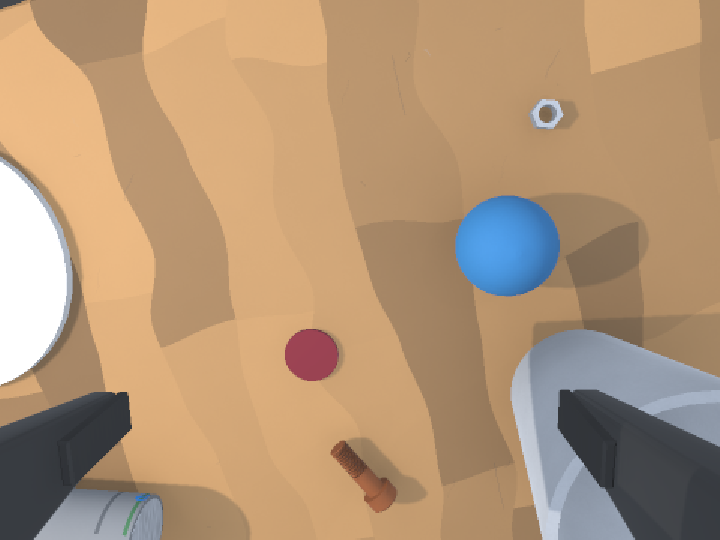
Guess how far the coin @ [311, 354] is from the lens. 0.207 m.
Guess how far the cup @ [653, 393] is from the lens. 0.121 m.
Guess how far the battery @ [105, 516] is from the lens. 0.199 m.
Guess how far the nut @ [554, 110] is from the lens. 0.184 m.
Guess how far the ball @ [507, 246] is from the lens. 0.163 m.
Guess how far the bolt @ [366, 477] is from the lens. 0.207 m.
How far into the scene is pixel [507, 125], counting from the camera? 0.189 m.
Camera-to-pixel [419, 476] range? 0.216 m.
